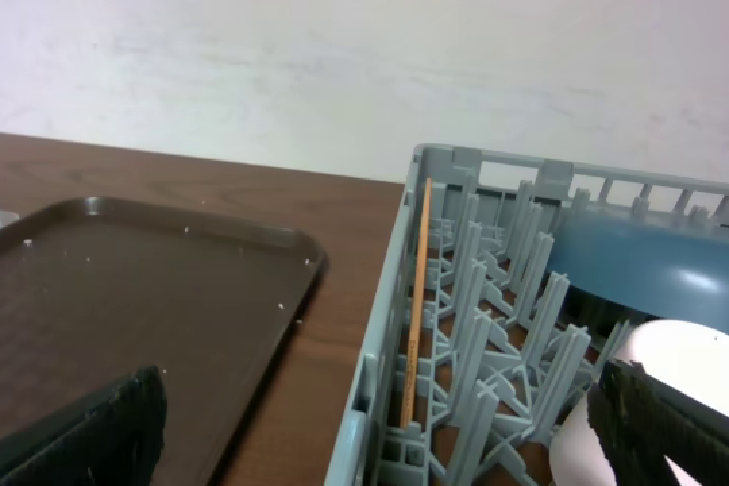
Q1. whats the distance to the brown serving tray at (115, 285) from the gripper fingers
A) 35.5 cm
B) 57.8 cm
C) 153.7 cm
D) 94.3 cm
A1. A

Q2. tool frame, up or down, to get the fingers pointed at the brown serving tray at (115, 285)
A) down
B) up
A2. A

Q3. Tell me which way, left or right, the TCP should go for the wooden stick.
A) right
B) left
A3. A

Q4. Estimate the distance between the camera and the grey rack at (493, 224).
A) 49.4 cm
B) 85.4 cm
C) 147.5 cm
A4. A

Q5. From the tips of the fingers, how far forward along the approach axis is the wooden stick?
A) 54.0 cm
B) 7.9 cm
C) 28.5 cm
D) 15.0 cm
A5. D

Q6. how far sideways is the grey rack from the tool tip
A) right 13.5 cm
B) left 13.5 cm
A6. A

